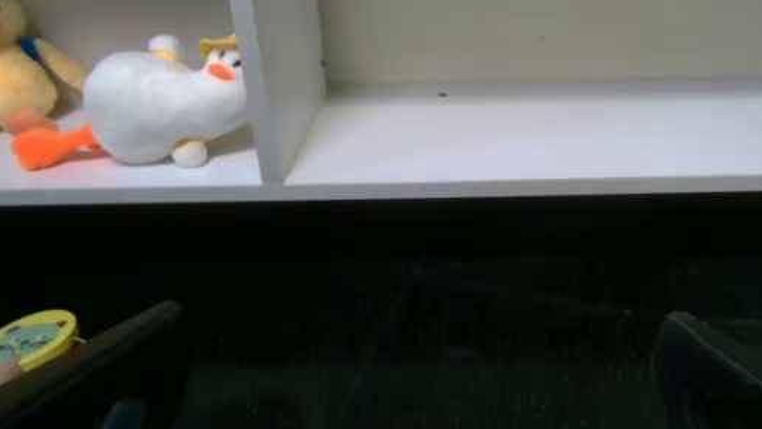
> What's the distance between the gripper's fingertips and the duck plush located at (162, 106) in inches? Digits only.
11.0
